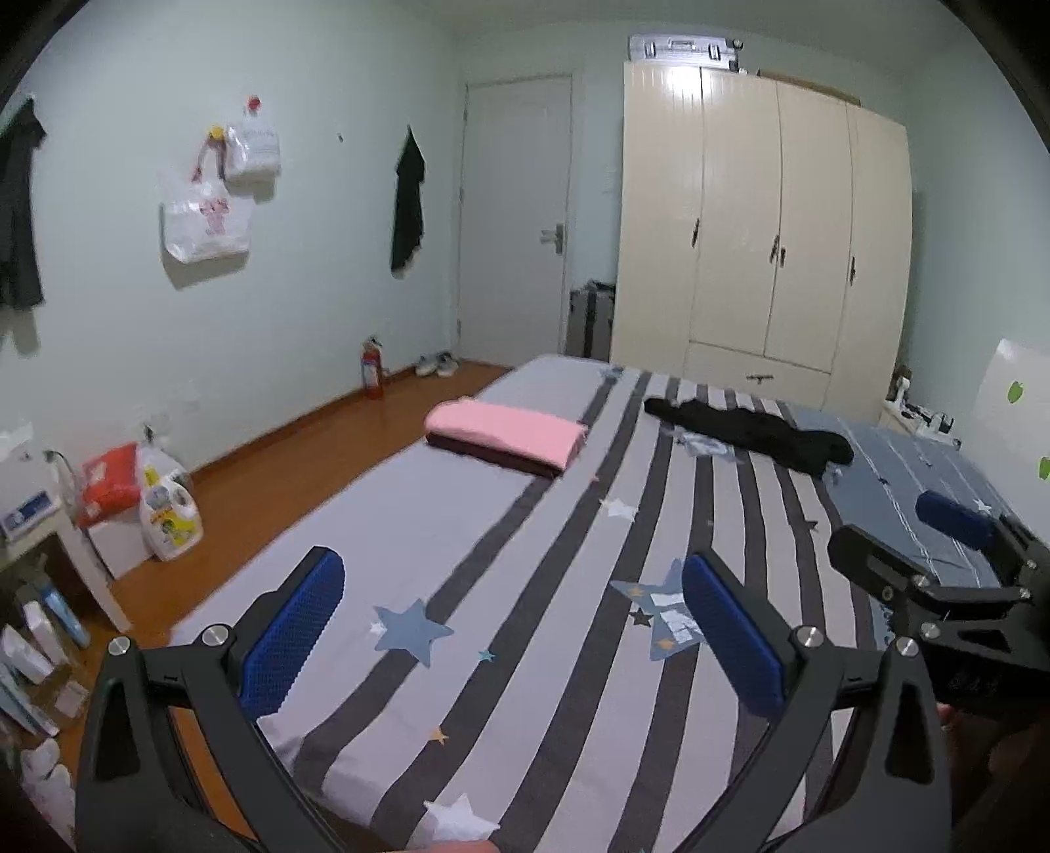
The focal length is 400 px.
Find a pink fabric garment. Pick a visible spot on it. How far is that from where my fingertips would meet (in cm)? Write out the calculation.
Where the fingertips would meet: pixel (514, 535), depth ≈ 13.1 cm
Pink fabric garment: pixel (526, 434), depth ≈ 81.8 cm
Forward = object depth − fingertip depth = 81.8 − 13.1 = 68.7 cm
Right of the fingertips ≈ 2.3 cm
Down from the fingertips ≈ -2.8 cm
Total distance = √(forward² + right² + down²) = √(68.7² + 2.3² + (-2.8)²) = 68.8 cm
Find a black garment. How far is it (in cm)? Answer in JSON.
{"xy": [804, 451], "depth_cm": 78.6}
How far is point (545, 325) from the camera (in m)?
2.626
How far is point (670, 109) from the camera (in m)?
1.375
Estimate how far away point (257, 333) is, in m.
1.501
